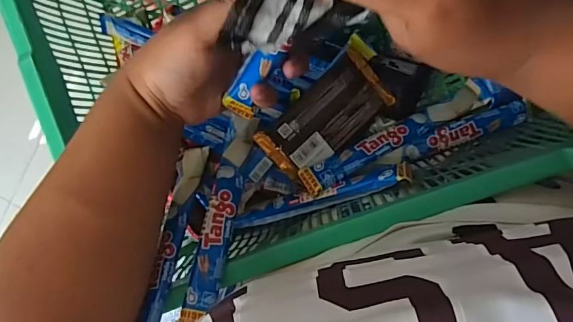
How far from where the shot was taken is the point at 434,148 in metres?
0.406

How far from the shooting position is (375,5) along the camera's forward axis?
9.63 inches

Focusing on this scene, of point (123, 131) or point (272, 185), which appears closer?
point (123, 131)

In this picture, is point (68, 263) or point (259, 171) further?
point (259, 171)

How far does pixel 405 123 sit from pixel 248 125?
14.2cm

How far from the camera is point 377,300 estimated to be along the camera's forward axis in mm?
192

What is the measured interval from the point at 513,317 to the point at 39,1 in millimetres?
425

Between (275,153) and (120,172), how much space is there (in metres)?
0.142

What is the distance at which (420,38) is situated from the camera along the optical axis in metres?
0.260

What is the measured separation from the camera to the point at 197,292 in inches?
12.84

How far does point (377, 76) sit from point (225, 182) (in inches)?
6.56

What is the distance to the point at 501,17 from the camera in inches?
9.54

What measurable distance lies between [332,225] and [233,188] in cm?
8.8

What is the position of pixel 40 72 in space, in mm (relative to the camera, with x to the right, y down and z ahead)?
(-198, -71, 354)

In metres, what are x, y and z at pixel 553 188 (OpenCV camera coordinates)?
(0.214, 0.022, 0.352)

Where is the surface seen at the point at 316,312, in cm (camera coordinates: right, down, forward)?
(1.4, 6.8, 19.7)

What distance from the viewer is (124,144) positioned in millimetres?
290

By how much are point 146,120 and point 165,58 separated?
0.044 m

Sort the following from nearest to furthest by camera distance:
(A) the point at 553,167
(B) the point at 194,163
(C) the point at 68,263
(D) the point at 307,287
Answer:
(D) the point at 307,287, (C) the point at 68,263, (A) the point at 553,167, (B) the point at 194,163

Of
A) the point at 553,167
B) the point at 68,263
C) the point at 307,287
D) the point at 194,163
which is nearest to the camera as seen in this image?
the point at 307,287

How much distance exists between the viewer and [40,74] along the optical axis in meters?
0.354

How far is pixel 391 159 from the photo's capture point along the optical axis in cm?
40.7

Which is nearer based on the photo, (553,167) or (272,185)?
(553,167)
